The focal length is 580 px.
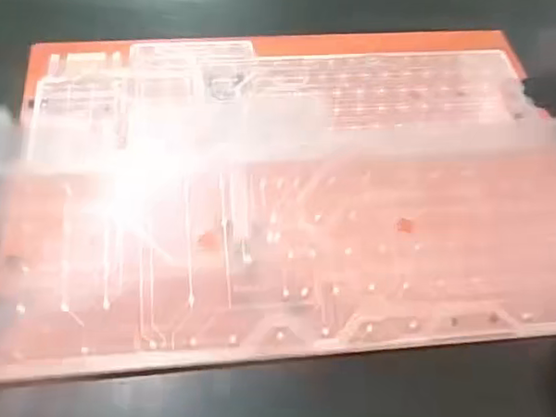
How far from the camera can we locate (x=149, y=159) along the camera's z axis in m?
0.303

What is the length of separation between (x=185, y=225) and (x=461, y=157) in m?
0.262

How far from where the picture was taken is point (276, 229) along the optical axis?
0.309 meters

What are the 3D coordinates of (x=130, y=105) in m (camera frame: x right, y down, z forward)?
(-0.118, -0.082, 0.450)

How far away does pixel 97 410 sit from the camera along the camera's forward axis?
21.15 inches

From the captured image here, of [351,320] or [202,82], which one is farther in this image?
[202,82]

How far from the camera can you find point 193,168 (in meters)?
0.306

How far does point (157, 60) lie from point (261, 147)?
12.6cm

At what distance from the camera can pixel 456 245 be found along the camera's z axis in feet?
1.067

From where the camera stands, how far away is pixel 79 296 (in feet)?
0.906

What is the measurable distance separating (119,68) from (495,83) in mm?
323

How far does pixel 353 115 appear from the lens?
47.5cm

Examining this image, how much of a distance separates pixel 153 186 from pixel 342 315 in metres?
0.115

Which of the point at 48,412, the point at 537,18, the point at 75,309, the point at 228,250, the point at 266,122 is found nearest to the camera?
the point at 75,309

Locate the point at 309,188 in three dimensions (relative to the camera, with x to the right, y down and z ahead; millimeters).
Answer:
(16, -12, 316)

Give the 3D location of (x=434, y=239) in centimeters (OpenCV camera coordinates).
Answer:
(8.2, 1.5, 32.4)

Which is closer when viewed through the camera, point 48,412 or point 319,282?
point 319,282

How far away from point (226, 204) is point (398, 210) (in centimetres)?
9.2

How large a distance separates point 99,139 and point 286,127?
0.194 metres

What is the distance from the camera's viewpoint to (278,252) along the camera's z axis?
0.307 m

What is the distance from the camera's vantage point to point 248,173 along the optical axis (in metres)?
0.312

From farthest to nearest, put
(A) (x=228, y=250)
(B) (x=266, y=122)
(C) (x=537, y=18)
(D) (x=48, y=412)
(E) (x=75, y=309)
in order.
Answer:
1. (C) (x=537, y=18)
2. (D) (x=48, y=412)
3. (B) (x=266, y=122)
4. (A) (x=228, y=250)
5. (E) (x=75, y=309)

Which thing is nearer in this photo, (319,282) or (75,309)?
(75,309)
